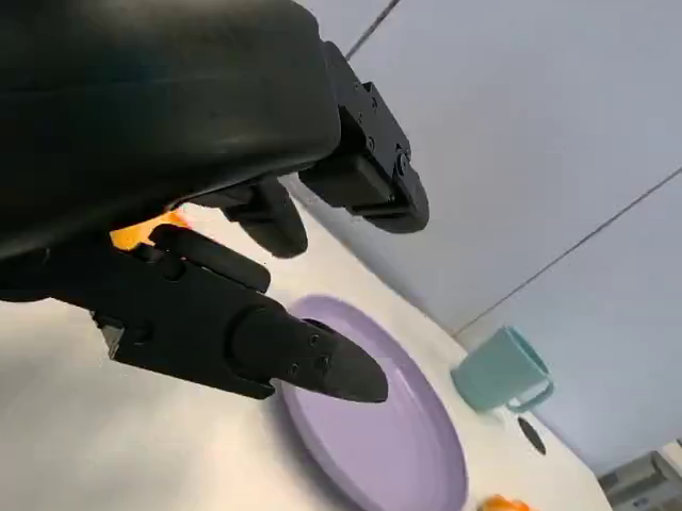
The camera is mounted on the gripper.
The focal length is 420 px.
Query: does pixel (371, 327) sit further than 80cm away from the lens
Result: No.
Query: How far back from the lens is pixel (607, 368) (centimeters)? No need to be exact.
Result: 65
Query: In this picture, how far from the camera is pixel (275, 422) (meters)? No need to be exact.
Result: 0.26
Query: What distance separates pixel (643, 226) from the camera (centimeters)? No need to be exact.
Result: 55
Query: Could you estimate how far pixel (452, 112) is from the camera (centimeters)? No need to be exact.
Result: 54
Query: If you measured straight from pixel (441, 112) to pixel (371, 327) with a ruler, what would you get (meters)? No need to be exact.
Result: 0.30
